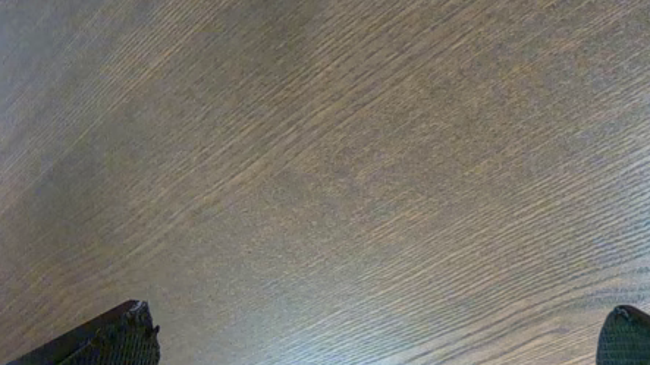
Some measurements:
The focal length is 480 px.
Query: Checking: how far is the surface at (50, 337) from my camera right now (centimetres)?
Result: 44.7 cm.
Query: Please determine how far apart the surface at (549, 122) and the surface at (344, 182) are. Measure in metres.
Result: 0.125 m.
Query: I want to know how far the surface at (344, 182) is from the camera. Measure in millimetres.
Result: 297 mm.
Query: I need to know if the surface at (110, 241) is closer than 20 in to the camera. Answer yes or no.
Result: Yes.
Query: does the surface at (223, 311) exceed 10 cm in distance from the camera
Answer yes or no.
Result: Yes.
